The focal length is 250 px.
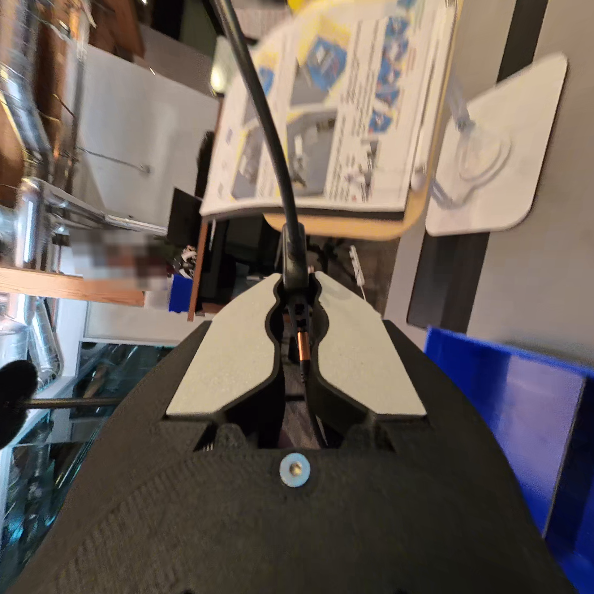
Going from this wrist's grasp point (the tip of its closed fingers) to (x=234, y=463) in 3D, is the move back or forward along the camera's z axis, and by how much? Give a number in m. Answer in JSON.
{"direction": "back", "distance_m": 0.093}

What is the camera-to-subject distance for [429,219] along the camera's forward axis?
48.0cm

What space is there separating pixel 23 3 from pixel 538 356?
3.781 metres

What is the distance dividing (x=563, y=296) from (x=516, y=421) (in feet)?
0.546

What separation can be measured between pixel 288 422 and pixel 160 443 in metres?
3.047

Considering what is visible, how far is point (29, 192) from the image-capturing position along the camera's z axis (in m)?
2.060

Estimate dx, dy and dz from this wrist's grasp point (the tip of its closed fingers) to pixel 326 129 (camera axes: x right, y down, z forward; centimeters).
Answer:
(4.2, -22.7, 21.1)

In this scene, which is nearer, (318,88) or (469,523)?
(469,523)

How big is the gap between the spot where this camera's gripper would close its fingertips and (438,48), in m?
0.355

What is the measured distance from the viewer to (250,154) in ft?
1.371

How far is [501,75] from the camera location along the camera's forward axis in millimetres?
397

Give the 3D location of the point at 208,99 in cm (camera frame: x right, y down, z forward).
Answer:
(-138.6, -308.3, 388.4)

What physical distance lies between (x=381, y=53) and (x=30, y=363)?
6.057ft

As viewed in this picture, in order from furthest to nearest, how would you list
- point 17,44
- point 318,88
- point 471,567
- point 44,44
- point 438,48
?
point 44,44, point 17,44, point 318,88, point 438,48, point 471,567

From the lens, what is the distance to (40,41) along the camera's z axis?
2629 millimetres

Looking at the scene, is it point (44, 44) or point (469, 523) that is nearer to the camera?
point (469, 523)

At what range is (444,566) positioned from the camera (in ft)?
0.125

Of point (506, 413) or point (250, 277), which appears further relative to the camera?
point (250, 277)

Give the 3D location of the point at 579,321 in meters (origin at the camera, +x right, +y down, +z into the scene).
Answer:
(0.320, 0.028, 0.283)

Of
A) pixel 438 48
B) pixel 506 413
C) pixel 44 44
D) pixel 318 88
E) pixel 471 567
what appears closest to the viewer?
pixel 471 567

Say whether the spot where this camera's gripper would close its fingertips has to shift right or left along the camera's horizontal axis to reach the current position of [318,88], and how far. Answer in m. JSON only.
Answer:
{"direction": "right", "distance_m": 0.030}

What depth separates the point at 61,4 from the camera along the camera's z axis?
2.512 m

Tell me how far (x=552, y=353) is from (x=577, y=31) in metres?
0.409

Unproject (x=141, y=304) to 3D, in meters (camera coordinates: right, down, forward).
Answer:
(-1.425, 0.069, 2.280)

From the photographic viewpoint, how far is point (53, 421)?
9.947 ft

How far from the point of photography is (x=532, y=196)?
334mm

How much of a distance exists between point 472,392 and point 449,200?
0.308 m
